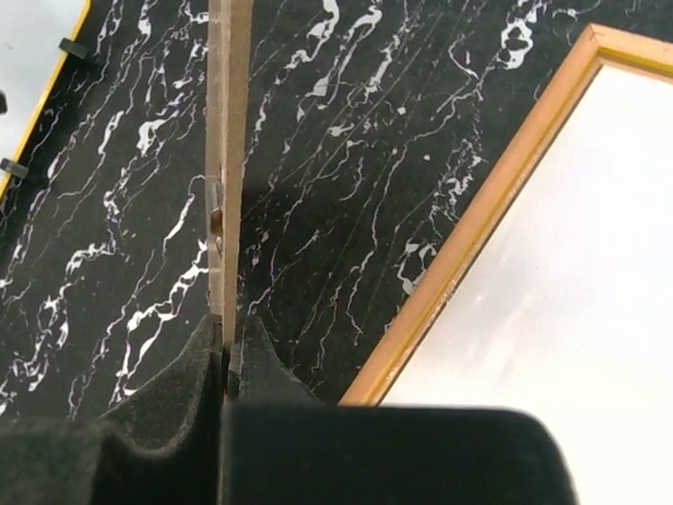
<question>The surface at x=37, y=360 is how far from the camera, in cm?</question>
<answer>51.2 centimeters, roughly.</answer>
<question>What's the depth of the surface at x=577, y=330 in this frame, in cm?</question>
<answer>It's 37.7 centimeters away.</answer>
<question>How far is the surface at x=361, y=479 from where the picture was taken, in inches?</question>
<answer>Somewhere near 1.2 inches.</answer>
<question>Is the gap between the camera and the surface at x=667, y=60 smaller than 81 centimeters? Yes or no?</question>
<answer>Yes.</answer>
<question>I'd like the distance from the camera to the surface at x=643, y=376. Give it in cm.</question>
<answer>Close to 36.0 centimeters.</answer>
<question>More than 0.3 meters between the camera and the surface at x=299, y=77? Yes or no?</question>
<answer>Yes.</answer>
